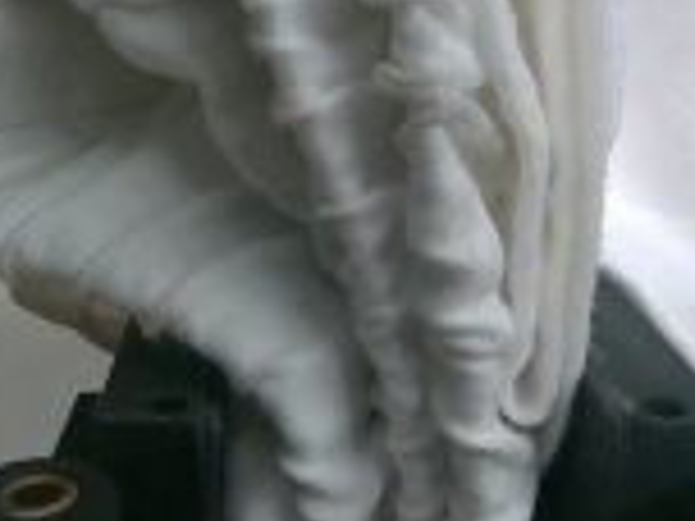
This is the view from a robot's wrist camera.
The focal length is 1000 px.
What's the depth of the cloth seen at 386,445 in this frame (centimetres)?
8.9 centimetres.

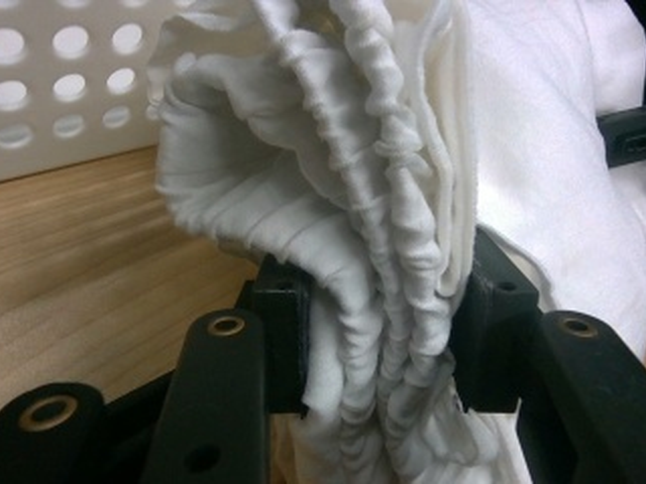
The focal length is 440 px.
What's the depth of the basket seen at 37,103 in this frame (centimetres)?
12.2 centimetres.

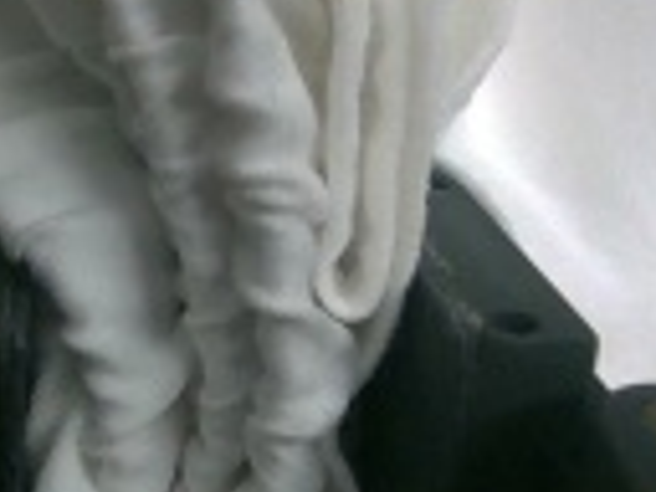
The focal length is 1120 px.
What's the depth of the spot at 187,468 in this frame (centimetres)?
9.1 centimetres.

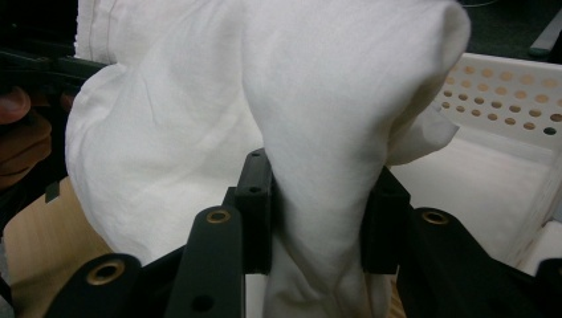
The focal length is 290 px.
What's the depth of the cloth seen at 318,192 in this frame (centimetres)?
7.5 centimetres.

